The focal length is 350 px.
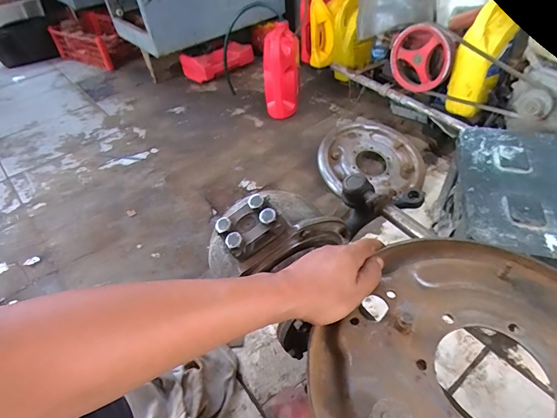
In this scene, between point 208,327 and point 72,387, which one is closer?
point 72,387

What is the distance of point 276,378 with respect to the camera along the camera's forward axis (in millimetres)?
657

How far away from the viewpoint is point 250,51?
1342mm

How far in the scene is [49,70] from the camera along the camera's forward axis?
1.317m

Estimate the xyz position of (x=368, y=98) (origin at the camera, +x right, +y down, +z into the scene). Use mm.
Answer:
(311, -383, 1228)

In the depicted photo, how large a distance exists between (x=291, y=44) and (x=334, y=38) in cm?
25.1

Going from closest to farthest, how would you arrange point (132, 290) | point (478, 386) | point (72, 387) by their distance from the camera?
1. point (72, 387)
2. point (132, 290)
3. point (478, 386)

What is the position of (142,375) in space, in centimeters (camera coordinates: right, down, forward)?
(-9.4, 11.5, 24.4)

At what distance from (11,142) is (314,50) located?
1.044m

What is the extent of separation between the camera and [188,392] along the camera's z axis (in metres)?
0.596

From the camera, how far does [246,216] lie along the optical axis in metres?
0.398

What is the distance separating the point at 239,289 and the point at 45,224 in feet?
2.769

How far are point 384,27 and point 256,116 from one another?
0.478 metres

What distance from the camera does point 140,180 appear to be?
3.374 feet

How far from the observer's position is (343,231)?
468mm

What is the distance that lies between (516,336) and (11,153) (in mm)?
1300

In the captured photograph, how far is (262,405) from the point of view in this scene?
2.054ft

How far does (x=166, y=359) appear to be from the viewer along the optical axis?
254mm

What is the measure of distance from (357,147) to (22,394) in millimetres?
926

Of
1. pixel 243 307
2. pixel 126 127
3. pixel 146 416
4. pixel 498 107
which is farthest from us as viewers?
pixel 126 127

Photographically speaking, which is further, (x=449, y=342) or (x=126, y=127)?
(x=126, y=127)

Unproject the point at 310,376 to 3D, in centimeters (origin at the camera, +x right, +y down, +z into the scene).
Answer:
(2.8, 14.6, 31.0)
